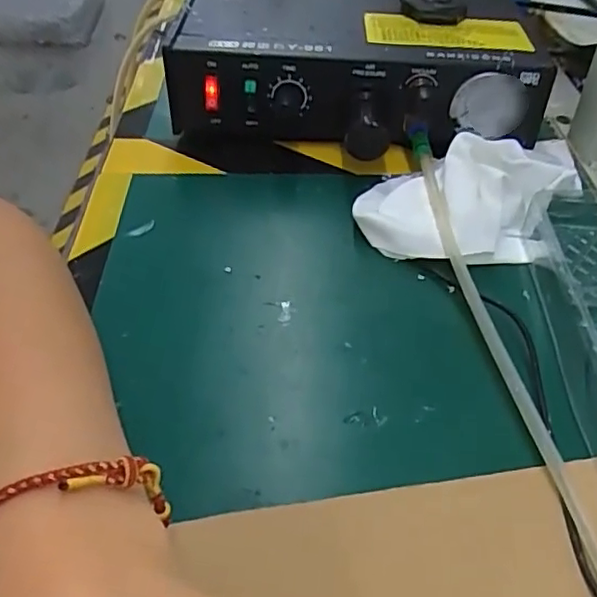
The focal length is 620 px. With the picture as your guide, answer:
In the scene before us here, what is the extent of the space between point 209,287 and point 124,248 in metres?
0.06

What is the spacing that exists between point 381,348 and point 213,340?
78 mm

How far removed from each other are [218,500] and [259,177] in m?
0.21

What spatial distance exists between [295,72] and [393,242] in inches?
4.95

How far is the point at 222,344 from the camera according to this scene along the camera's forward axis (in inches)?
11.38

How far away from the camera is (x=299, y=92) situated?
1.233 ft

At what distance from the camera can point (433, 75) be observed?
36.2 centimetres

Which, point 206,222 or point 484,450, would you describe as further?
point 206,222

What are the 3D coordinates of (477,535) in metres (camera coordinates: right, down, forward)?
(0.067, 0.088, 0.231)

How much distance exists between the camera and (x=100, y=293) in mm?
309

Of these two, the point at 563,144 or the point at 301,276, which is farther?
the point at 563,144

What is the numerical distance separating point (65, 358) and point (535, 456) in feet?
0.60

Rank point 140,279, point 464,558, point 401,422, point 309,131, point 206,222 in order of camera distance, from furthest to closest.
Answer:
point 309,131, point 206,222, point 140,279, point 401,422, point 464,558

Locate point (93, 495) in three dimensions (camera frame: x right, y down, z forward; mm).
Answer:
(-54, 52, 172)

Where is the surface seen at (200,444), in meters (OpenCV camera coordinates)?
(-0.038, 0.057, 0.251)

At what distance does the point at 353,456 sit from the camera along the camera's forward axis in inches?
9.72

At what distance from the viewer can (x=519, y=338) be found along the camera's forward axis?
0.905ft

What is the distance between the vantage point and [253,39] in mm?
370

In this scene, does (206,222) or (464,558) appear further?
(206,222)

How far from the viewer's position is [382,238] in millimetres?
324

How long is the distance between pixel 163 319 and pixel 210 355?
3.3 cm

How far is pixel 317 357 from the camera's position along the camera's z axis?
0.28 meters

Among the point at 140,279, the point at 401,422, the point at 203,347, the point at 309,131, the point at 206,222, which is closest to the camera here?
the point at 401,422
